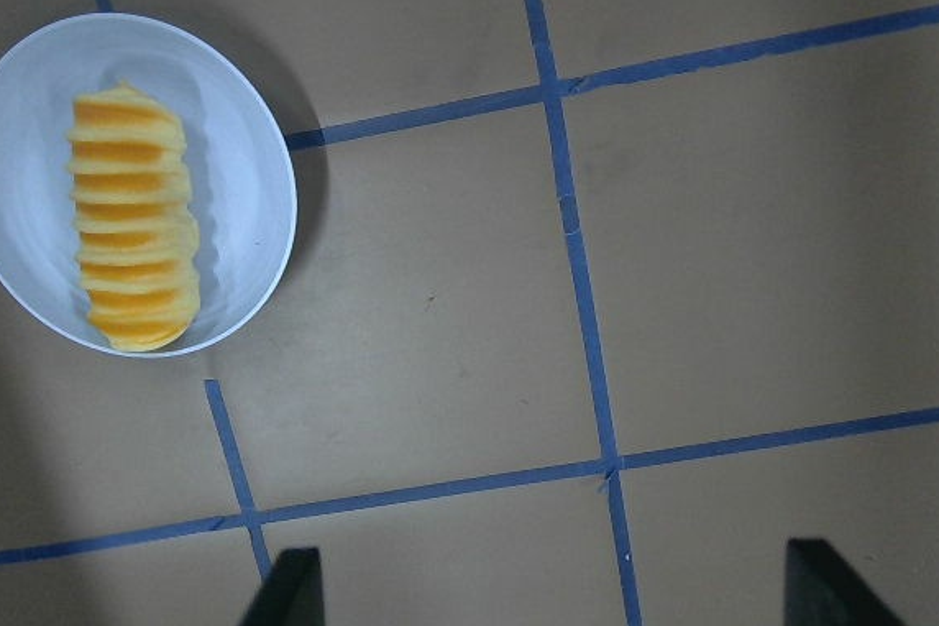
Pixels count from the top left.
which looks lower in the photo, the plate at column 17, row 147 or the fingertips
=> The fingertips.
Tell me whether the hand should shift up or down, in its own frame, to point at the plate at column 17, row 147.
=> Up.
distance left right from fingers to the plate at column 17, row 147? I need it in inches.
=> Left by 11.7 inches.
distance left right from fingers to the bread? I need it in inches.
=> Left by 8.4 inches.
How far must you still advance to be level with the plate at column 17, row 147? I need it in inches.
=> 12.1 inches.
